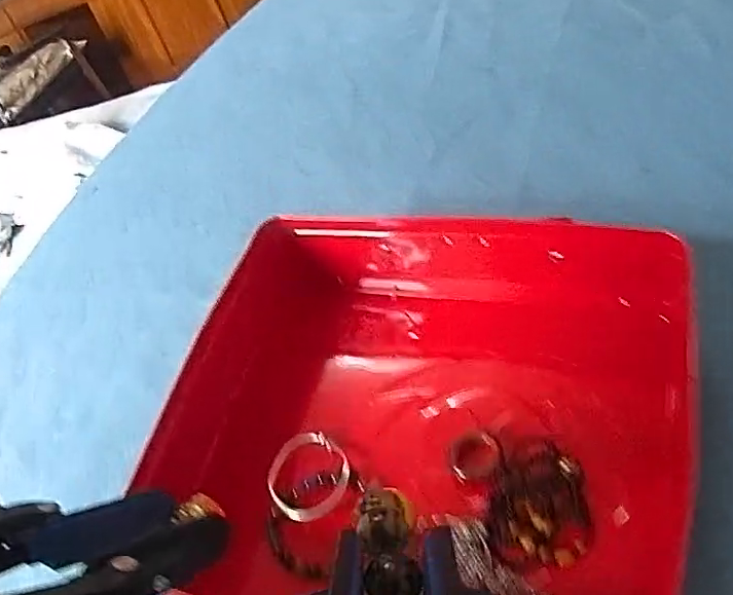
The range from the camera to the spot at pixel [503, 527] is 27.2 cm.
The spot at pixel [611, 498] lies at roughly 27.1 cm from the camera.
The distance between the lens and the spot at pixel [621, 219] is 39.0 cm.
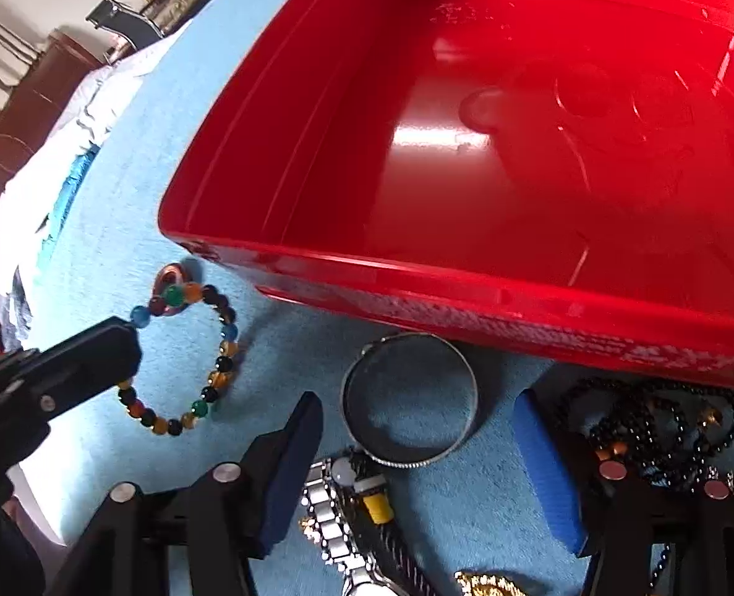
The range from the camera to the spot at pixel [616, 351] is 8.0 cm.
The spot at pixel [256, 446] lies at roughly 9.0 cm from the camera.
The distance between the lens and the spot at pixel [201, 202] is 12.3 cm.
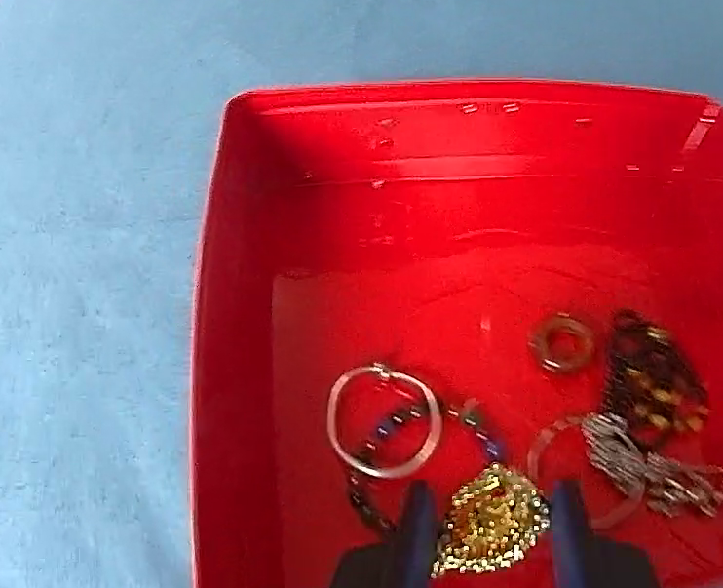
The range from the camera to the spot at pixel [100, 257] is 29.5 cm.
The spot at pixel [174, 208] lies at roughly 31.1 cm from the camera.
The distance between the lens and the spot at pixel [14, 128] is 36.5 cm.
